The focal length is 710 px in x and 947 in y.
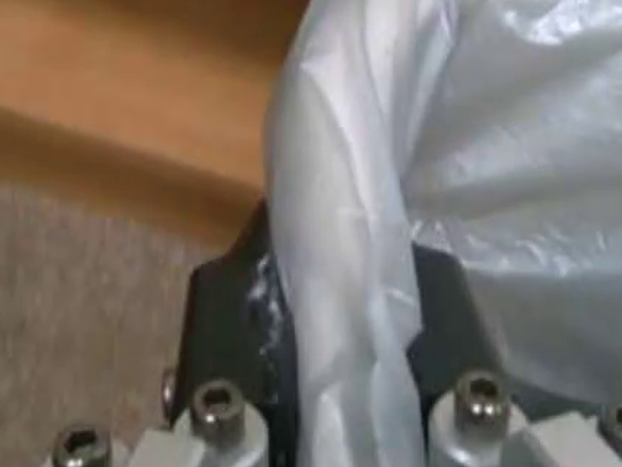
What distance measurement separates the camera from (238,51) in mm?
490

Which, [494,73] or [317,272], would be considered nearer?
[317,272]

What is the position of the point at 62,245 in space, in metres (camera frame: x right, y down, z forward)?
(-0.160, 0.006, 0.445)

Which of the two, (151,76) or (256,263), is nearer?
(256,263)

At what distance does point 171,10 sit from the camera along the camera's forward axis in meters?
0.49

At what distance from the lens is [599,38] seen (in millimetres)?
146

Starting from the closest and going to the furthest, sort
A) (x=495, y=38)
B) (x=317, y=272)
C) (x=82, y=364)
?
(x=317, y=272) → (x=495, y=38) → (x=82, y=364)

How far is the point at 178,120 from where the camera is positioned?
0.44 meters

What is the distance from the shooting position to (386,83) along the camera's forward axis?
12.8 centimetres

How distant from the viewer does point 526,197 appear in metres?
0.16

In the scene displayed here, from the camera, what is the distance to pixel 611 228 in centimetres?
16.4

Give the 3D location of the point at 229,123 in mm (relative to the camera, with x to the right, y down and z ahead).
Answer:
(-53, -54, 457)

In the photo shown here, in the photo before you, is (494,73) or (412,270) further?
(494,73)

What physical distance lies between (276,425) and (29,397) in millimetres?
335

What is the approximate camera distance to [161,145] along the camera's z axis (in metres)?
0.43

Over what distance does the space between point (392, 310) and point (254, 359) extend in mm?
22

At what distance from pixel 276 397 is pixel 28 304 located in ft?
1.17

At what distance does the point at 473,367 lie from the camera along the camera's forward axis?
108 mm

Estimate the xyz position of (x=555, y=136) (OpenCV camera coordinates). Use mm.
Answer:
(51, -15, 153)

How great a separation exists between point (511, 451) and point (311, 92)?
0.06m

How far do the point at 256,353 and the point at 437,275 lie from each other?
0.111 ft

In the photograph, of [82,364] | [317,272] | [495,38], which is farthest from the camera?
[82,364]

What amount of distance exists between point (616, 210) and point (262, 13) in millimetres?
385
